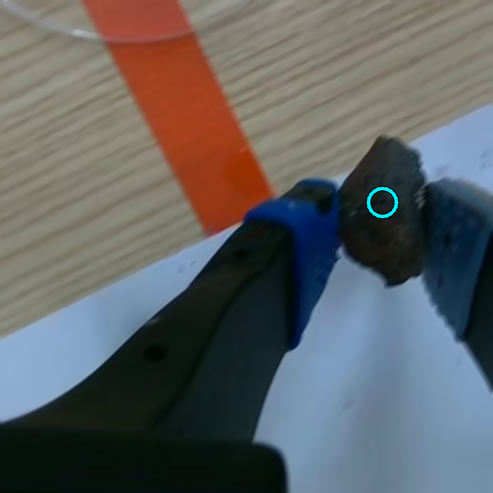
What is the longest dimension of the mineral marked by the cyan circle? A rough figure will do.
4 centimeters
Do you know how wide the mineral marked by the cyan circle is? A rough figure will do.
2 centimeters
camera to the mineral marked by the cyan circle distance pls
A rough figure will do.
13 centimeters
